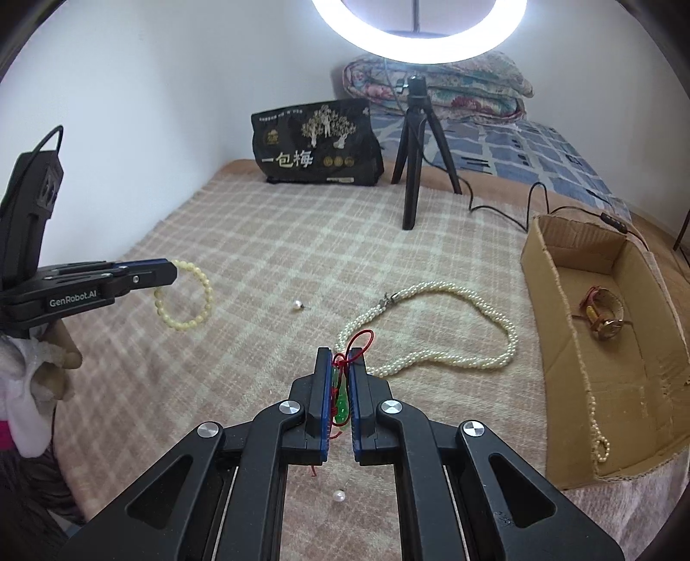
Camera-to-pixel (184, 223) range? Answer in cm. Format: JSON
=> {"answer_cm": 42.8}
Given pixel (214, 277) and pixel (335, 455), return the one farther from the camera. Format: JSON
=> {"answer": "pixel (214, 277)"}
Distance between pixel (194, 314) and pixel (184, 223) please
Answer in cm. Format: JSON
=> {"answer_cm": 25.1}
Give me the direct distance from pixel (369, 175) to pixel (477, 278). Answer in cm. Format: JSON
=> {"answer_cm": 25.0}
Which lies at the greater depth: pixel (194, 314) or pixel (369, 175)? Format: JSON
=> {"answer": "pixel (369, 175)"}
Is the camera more than 56cm away from pixel (477, 278)? Format: JSON
=> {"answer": false}
What distance separates pixel (215, 355) from the camera? Answer in cm. Format: JSON
=> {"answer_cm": 22.9}
